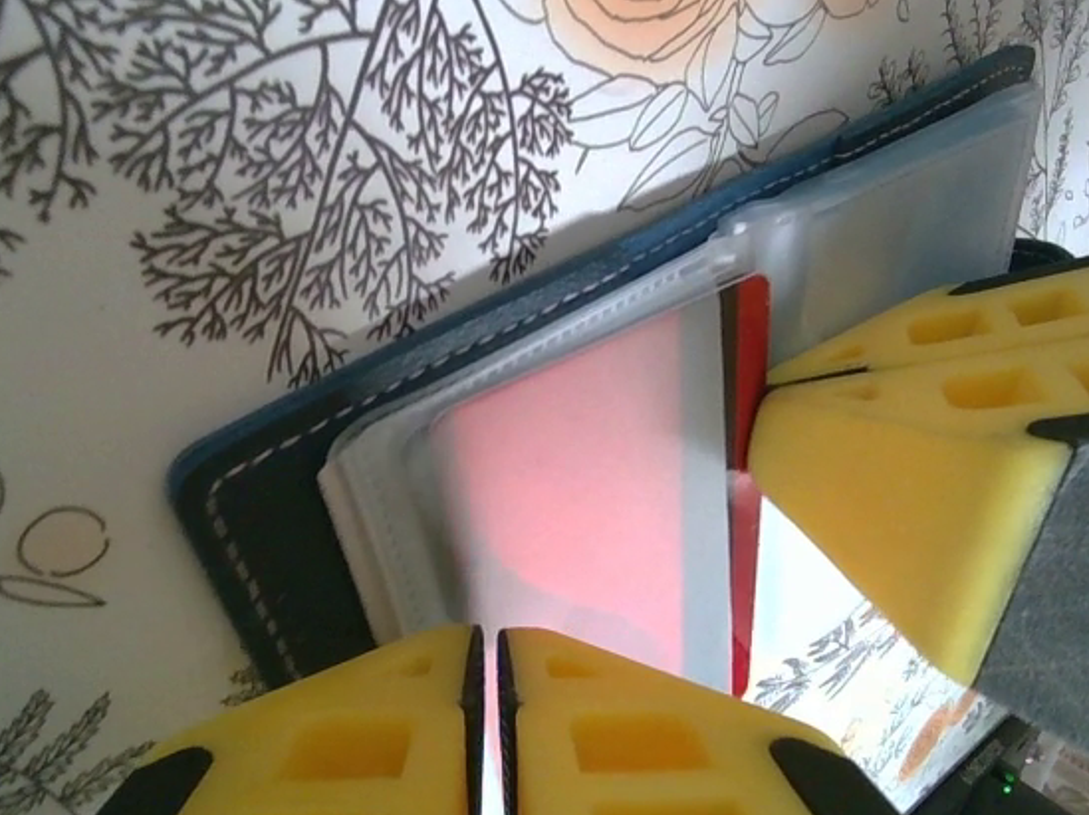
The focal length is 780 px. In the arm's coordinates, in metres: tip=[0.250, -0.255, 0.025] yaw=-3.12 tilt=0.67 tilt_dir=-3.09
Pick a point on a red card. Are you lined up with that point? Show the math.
Red card: pixel (580, 476)
Where the gripper would land if lowered straight down: (453, 625)
Gap right in the image ≈ 0.020 m
Gap up in the image ≈ 0.016 m
Image right, in the arm's axes = (cos(yaw), sin(yaw)) = (cos(-3.12), sin(-3.12)) = (-1.000, -0.022)
Image up, in the arm's axes = (-sin(yaw), cos(yaw)) = (0.022, -1.000)
Move = gap right × image right + gap up × image up = 0.020 × (-1.000, -0.022) + 0.016 × (0.022, -1.000) = (-0.020, -0.016) m
Goal = tip + move = (0.250, -0.255) + (-0.020, -0.016) = (0.230, -0.271) m
Length of the move = √((-0.020)² + (-0.016)²) = 0.026 m
Lined up (within 0.02 m)? 0.026 ≥ 0.02, so no
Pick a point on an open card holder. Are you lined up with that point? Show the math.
Open card holder: pixel (233, 516)
Where the gripper would land if lowered straight down: (453, 625)
Gap right in the image ≈ -0.024 m
Gap up in the image ≈ 0.027 m
Image right, in the arm's axes = (cos(yaw), sin(yaw)) = (cos(-3.12), sin(-3.12)) = (-1.000, -0.022)
Image up, in the arm's axes = (-sin(yaw), cos(yaw)) = (0.022, -1.000)
Move = gap right × image right + gap up × image up = -0.024 × (-1.000, -0.022) + 0.027 × (0.022, -1.000) = (0.025, -0.026) m
Goal = tip + move = (0.250, -0.255) + (0.025, -0.026) = (0.275, -0.281) m
Length of the move = √(0.025² + (-0.026)²) = 0.036 m
Lined up (within 0.02 m)? 0.036 ≥ 0.02, so no
